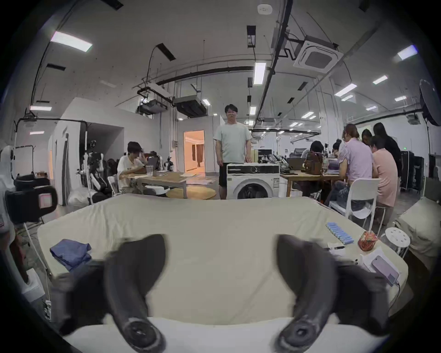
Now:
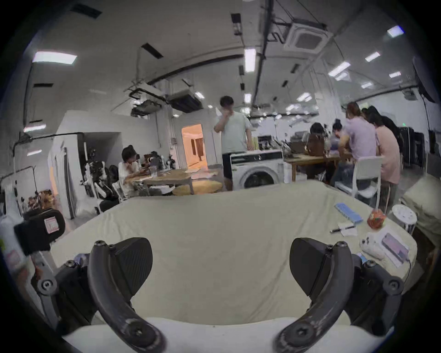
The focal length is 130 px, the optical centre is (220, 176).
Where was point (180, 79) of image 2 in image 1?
[189, 83]
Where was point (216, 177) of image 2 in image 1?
[211, 185]
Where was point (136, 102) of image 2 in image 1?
[143, 100]
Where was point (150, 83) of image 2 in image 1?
[159, 83]
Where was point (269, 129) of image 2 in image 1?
[270, 144]
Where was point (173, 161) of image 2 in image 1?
[171, 164]
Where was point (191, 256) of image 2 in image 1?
[173, 258]
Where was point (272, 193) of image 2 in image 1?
[265, 206]
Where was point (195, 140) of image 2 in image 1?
[196, 145]
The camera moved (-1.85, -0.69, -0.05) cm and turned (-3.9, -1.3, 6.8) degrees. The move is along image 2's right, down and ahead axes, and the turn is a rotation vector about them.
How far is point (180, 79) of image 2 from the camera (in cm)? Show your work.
Same point in image 1: (189, 83)
Lens distortion: too large to triangulate
Depth ~ 547.0 cm
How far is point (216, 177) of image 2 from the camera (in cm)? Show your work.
Same point in image 1: (211, 185)
Lens distortion: small
Without the rotation = (211, 185) rotated by (3.9, 1.3, -6.8) degrees = (215, 177)
Disparity in x = 215 - 216 = -1 px, too small to triangulate
Depth ~ 446.4 cm
